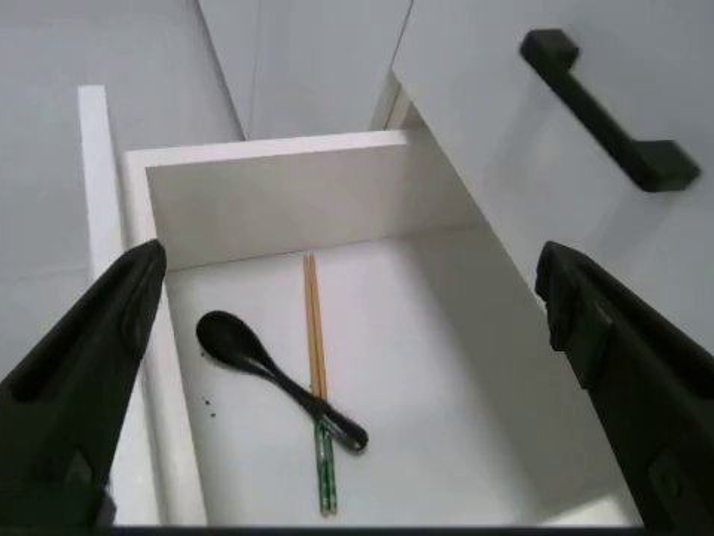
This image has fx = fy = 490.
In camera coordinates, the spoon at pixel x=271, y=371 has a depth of sixteen inches.
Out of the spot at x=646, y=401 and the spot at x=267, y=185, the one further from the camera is the spot at x=267, y=185.
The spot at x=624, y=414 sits four inches from the camera.
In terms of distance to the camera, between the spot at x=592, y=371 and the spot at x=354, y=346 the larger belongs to the spot at x=354, y=346.
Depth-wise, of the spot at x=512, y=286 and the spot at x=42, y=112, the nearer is the spot at x=512, y=286.
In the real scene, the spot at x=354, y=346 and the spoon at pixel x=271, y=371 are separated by three inches, point to point.
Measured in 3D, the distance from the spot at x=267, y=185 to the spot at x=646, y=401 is fourteen inches.
